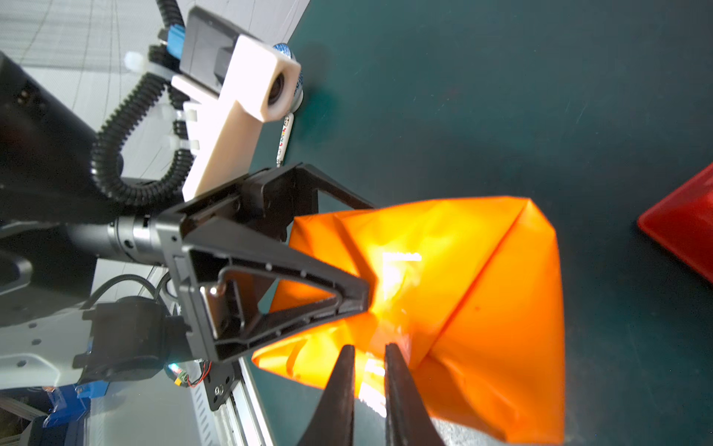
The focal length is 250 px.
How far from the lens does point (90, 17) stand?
36.9cm

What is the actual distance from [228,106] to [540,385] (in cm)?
17.7

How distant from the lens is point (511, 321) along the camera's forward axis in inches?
3.87

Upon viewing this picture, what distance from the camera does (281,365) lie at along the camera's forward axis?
0.444 ft

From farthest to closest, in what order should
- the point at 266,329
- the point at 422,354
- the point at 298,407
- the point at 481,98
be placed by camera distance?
the point at 298,407 → the point at 481,98 → the point at 266,329 → the point at 422,354

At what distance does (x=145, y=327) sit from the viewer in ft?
1.00

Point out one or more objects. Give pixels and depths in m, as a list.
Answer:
- creased paper [482, 309]: 0.102 m

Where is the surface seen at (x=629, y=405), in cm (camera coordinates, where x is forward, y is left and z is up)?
(15.3, -16.0, -11.0)

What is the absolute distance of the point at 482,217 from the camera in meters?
0.10

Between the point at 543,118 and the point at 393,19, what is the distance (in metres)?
0.25

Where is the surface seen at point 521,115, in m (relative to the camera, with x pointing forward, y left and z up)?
(0.227, -0.141, 0.085)

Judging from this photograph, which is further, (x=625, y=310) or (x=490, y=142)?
(x=490, y=142)

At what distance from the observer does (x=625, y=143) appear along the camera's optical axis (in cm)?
18.3

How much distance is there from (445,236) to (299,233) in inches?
3.36

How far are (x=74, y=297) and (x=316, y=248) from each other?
164mm

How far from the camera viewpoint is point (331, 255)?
0.441 ft

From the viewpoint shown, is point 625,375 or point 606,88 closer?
point 625,375

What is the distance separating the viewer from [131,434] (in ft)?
1.62
